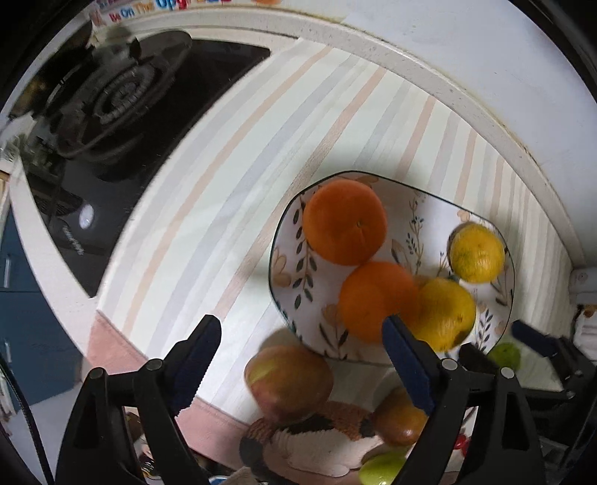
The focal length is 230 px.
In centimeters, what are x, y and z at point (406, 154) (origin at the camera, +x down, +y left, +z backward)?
(-10.9, -11.7, -21.6)

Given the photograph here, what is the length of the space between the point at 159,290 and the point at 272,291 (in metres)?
0.120

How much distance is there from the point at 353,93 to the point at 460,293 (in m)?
0.246

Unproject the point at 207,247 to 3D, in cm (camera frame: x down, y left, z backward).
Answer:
(-0.5, 8.5, -19.8)

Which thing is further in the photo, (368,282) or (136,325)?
(136,325)

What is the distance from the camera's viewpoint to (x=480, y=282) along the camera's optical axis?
16.2 cm

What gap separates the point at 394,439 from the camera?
137 mm

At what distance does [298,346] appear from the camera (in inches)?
7.55

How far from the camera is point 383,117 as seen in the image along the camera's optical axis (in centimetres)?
22.0

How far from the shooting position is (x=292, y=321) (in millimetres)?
167

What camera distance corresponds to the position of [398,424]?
137 millimetres

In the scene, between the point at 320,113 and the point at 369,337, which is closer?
the point at 369,337

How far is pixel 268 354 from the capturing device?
0.506 ft

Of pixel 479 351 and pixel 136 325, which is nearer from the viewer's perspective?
pixel 479 351

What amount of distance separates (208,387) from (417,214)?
0.263 metres

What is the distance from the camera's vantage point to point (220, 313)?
19.3 centimetres

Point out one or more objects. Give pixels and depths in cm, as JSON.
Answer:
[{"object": "black gas stove", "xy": [123, 123], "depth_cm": 18.6}, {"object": "reddish apple", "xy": [289, 382], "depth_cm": 13.4}, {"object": "floral plate", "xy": [287, 257], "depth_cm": 17.9}]

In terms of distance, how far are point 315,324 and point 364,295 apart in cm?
5.0
